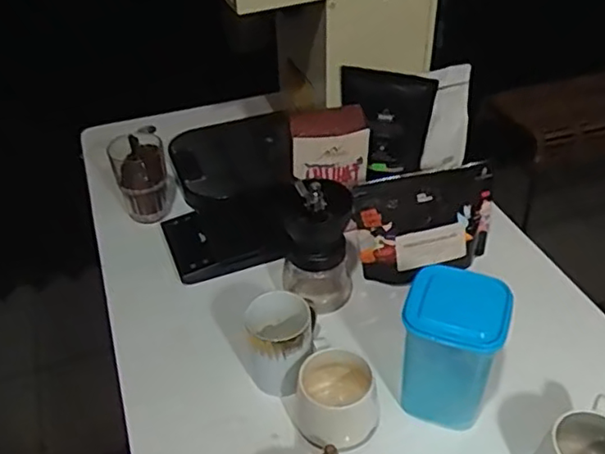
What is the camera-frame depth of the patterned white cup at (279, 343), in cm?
70.5
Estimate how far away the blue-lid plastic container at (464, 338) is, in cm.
65.4
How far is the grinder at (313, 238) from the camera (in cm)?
77.7
